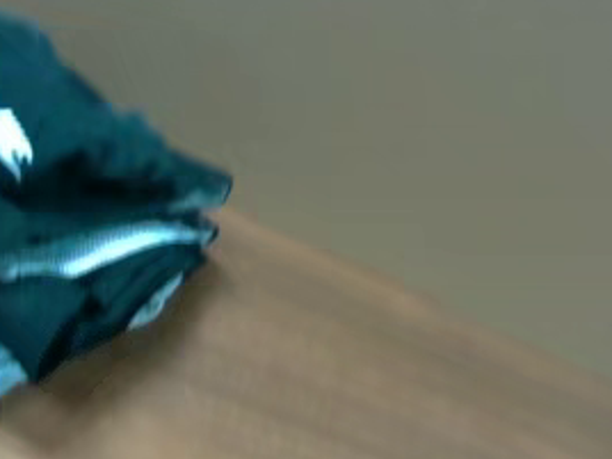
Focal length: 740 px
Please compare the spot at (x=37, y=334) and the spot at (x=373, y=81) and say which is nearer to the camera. the spot at (x=37, y=334)
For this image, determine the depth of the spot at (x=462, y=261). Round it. around 64 centimetres
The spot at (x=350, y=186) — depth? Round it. around 63 centimetres
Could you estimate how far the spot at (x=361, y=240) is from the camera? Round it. around 65 centimetres
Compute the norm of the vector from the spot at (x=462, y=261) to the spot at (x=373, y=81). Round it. around 17 centimetres
